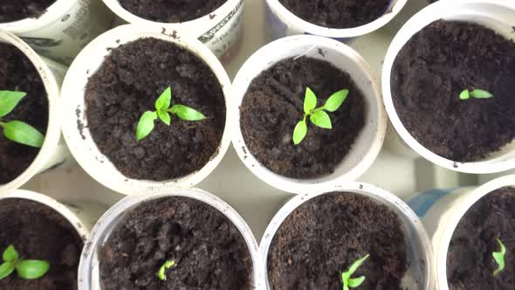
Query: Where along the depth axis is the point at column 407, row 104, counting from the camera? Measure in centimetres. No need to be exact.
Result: Approx. 28cm.
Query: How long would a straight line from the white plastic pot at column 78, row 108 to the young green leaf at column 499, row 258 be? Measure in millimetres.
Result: Approx. 258mm.
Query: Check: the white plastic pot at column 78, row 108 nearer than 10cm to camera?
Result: No.
